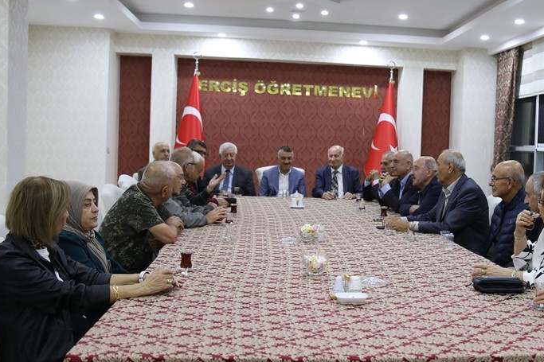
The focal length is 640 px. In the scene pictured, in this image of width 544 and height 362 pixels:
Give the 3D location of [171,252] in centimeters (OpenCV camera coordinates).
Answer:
(-52, 37, 342)

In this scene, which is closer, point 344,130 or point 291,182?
point 291,182

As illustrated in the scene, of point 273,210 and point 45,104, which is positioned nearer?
point 273,210

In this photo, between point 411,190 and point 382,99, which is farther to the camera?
point 382,99

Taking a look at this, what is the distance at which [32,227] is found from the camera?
2.36 m

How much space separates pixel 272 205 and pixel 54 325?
3901 millimetres

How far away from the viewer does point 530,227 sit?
3.61 meters

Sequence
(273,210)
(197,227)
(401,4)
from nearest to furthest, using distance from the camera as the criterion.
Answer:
1. (197,227)
2. (273,210)
3. (401,4)

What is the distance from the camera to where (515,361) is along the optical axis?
68.0 inches

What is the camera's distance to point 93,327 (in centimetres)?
198

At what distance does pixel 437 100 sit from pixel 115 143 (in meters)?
5.12

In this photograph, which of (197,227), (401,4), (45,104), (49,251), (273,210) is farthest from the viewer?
(45,104)

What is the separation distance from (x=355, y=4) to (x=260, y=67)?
2.58 m

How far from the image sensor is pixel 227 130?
10184 mm

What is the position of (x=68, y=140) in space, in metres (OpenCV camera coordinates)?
(-2.85, -0.58, 9.38)

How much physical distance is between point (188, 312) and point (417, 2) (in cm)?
633

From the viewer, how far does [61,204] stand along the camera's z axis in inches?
95.1

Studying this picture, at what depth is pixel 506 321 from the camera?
2.09m

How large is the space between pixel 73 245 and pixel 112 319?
2.88 ft

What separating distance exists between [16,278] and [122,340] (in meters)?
0.60

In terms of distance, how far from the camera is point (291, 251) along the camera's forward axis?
3.48 m

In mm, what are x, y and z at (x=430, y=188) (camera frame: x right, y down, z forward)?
(1382, 63, 5475)

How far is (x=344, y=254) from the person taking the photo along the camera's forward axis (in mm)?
3435
